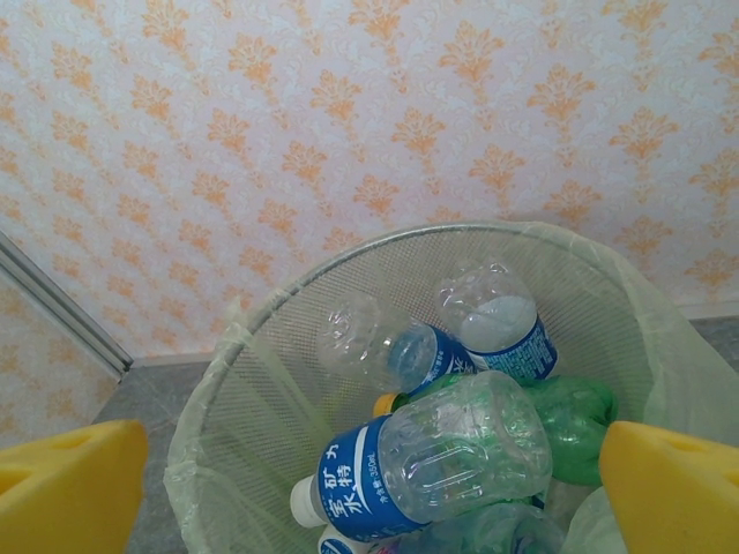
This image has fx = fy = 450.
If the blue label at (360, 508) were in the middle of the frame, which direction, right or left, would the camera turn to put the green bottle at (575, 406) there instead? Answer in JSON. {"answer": "right"}
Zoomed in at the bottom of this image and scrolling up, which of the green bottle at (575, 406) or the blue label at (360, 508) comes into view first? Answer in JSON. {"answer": "the blue label"}
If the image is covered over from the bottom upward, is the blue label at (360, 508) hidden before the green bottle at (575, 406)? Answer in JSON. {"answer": "yes"}
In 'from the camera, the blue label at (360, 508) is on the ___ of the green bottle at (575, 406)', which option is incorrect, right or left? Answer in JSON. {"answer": "right"}
